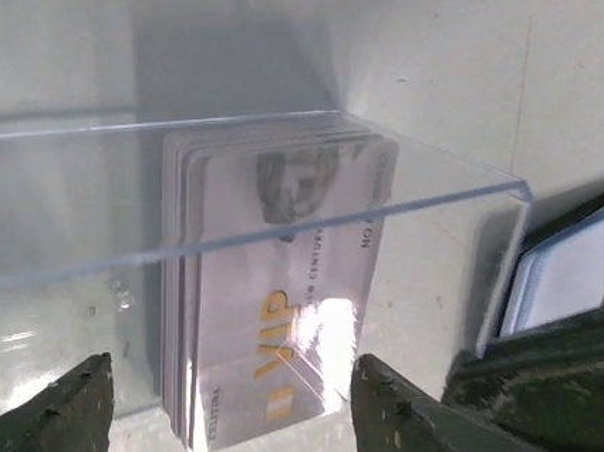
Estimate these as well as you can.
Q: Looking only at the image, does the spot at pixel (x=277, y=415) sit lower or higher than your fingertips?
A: In the image, the spot at pixel (x=277, y=415) appears lower than the fingertips.
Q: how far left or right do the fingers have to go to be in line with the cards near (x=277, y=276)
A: Close to 0.5 inches to the right.
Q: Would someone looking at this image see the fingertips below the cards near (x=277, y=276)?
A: Yes.
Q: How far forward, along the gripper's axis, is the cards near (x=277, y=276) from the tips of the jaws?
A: Around 0.8 inches forward.
